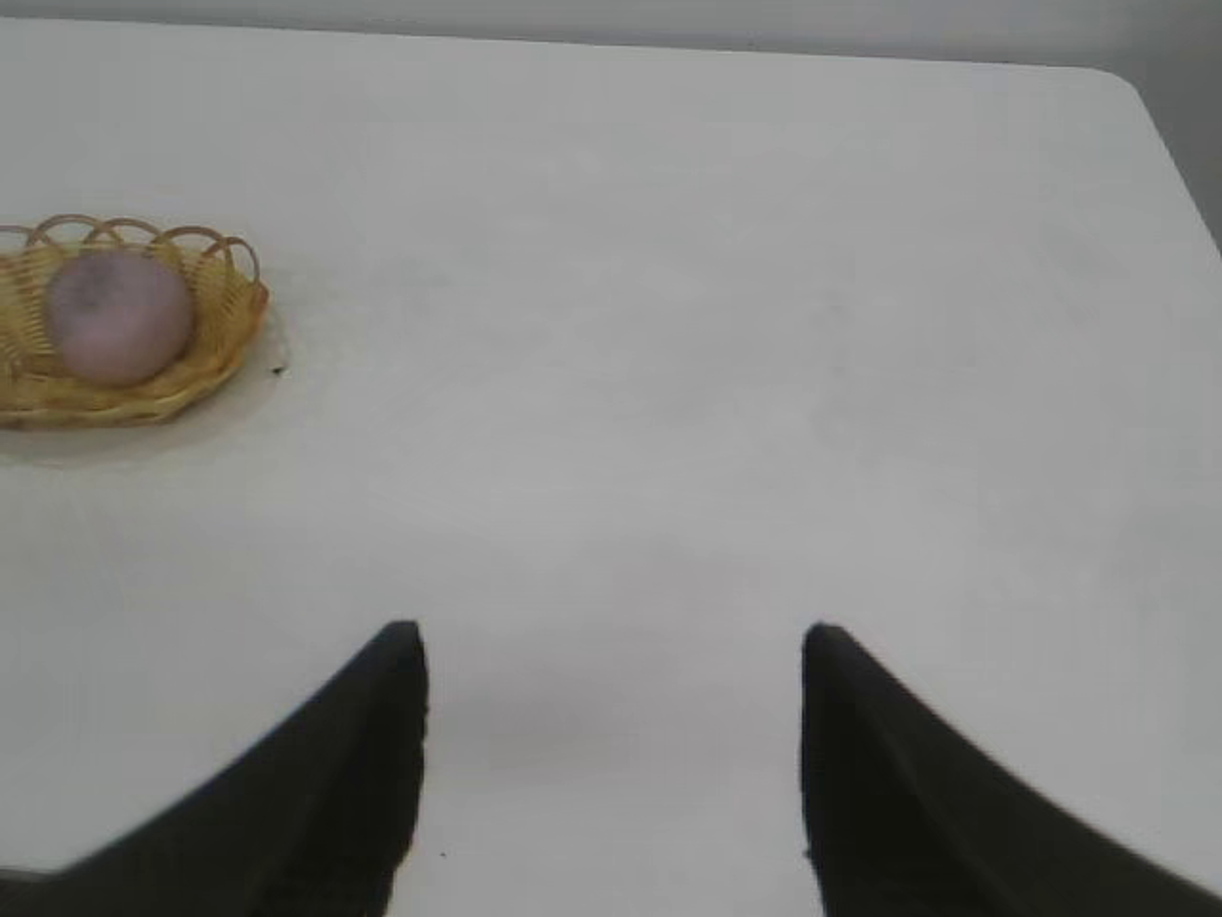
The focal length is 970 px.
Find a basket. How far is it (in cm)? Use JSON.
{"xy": [226, 316], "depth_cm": 47.0}
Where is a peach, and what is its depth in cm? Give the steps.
Position in the image: (121, 316)
Edge pixels: (120, 249), (120, 384)
Span in pixels = 384 - 249 = 135 px
True span ≈ 6.5 cm
Depth = focal length · true span / span in pixels = 970 · 6.5 / 135 = 46.7 cm
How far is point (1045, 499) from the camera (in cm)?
42.3
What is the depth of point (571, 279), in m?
0.523
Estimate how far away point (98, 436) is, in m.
0.452
